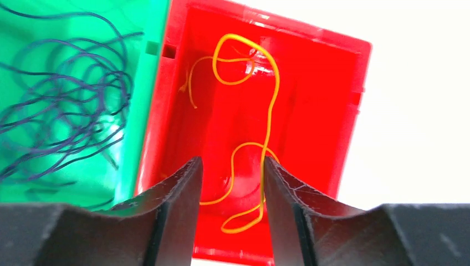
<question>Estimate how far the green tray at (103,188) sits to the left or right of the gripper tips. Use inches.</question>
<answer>4.3 inches left</answer>
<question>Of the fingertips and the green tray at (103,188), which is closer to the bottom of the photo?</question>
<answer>the green tray at (103,188)</answer>
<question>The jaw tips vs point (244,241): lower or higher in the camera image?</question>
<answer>higher</answer>
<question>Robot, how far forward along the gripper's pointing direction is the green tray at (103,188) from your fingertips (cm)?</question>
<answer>1.0 centimeters</answer>
